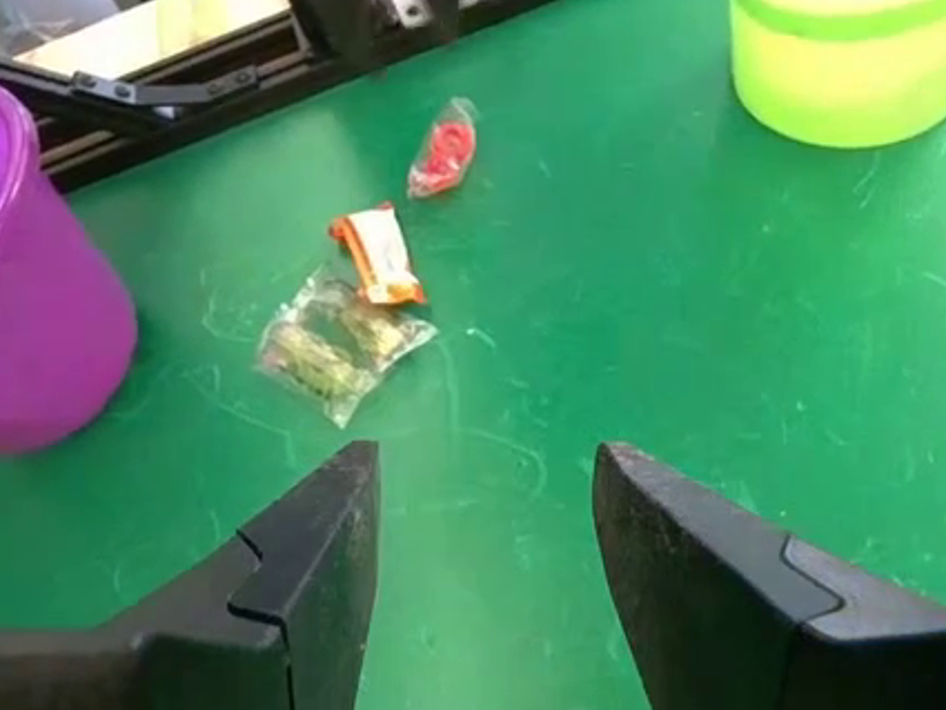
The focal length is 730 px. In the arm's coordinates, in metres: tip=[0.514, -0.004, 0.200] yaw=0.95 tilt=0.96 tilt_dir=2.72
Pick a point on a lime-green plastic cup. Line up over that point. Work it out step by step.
Lime-green plastic cup: pixel (869, 41)
Spot straight below the gripper: (610, 686)
Offset right in the picture: about 0.136 m
Offset up in the picture: about 0.221 m
Picture right, in the arm's axes = (cos(yaw), sin(yaw)) = (cos(0.95), sin(0.95)) = (0.582, 0.813)
Picture up, in the arm's axes = (-sin(yaw), cos(yaw)) = (-0.813, 0.582)
Move = offset right * picture right + offset up * picture up = 0.136 * (0.582, 0.813) + 0.221 * (-0.813, 0.582) = (-0.101, 0.239) m
Target = tip + move = (0.514, -0.004) + (-0.101, 0.239) = (0.413, 0.235) m
Distance to move = sqrt((-0.101)^2 + 0.239^2) = 0.259 m
Lined up to begin with (within 0.02 m)? 0.259 >= 0.02, so no
